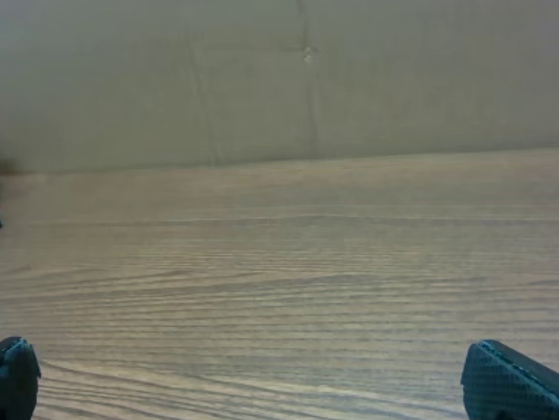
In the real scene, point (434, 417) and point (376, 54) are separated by 42.4 cm, point to point.
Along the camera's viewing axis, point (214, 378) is 32.3 cm out.
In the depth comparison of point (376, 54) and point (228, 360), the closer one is point (228, 360).
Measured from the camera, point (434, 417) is 28.0 cm away.
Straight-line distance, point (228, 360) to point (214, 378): 1.9 cm.
